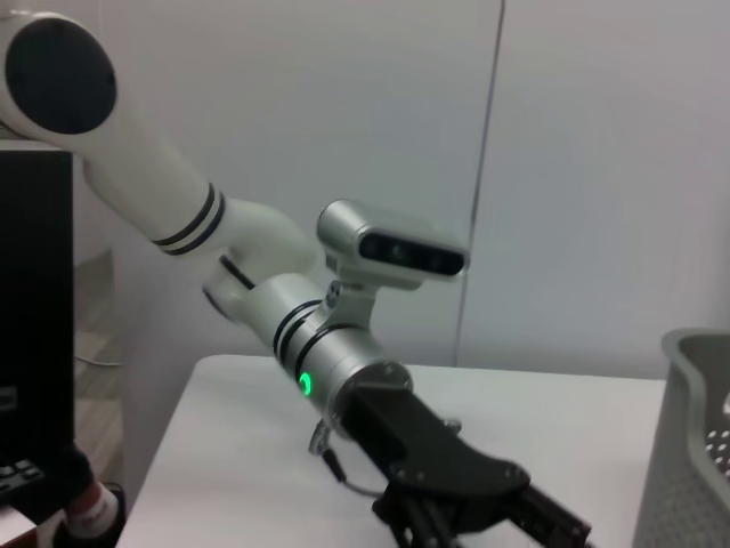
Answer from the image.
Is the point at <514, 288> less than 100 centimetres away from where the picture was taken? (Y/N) Y.
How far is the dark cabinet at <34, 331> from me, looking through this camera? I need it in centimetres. 70.6 centimetres.
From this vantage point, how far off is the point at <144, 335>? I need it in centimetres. 80.5 centimetres.
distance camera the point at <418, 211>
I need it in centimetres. 78.2 centimetres.
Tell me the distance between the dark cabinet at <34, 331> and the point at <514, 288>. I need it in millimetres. 522 millimetres.
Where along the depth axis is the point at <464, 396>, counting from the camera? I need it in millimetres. 728 millimetres.
